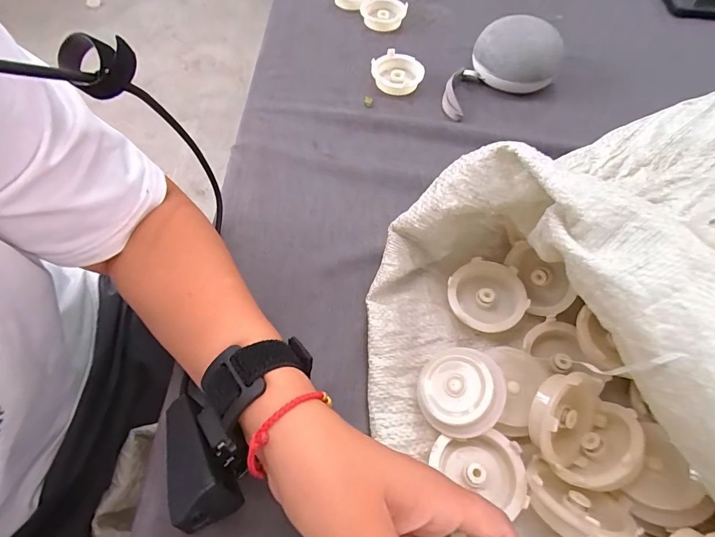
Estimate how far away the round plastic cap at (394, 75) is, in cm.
43.4
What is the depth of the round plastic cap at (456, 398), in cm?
25.5
